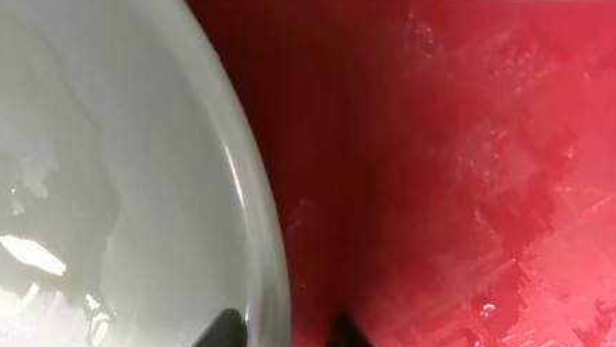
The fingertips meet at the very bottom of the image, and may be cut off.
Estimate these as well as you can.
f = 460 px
### Which way is the white plate at (11, 335), left or right of the gripper jaws?
left

### What's the range from the camera to the white plate at (11, 335), in cm?
roughly 12.1 cm

